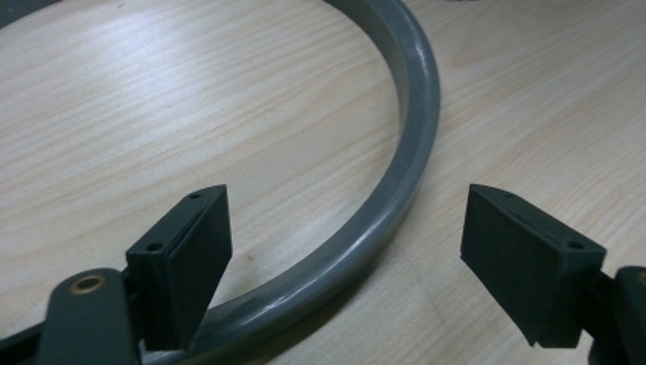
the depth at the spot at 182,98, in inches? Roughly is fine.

Roughly 6 in.

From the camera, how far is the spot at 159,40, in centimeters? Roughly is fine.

Roughly 18 cm.

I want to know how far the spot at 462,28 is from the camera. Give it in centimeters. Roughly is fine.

Roughly 20 cm.

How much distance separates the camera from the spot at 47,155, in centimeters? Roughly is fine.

Roughly 14 cm.

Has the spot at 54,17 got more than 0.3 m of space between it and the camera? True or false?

False.

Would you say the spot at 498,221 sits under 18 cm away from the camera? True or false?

True.

